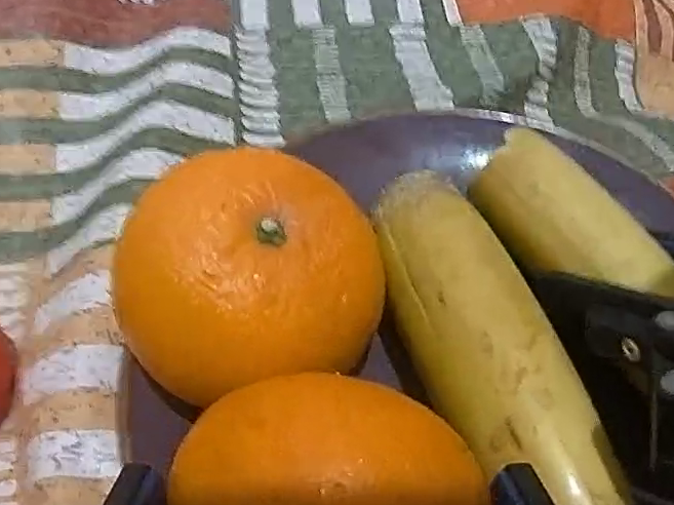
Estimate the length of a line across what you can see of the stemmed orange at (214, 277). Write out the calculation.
True span ≈ 6.5 cm
Edge pixels: (112, 302), (378, 239)
Span in pixels = √((378 - 112)² + (302 - 239)²) = 273 px
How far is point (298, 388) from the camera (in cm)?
11.8
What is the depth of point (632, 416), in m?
0.14
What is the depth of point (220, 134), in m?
0.22
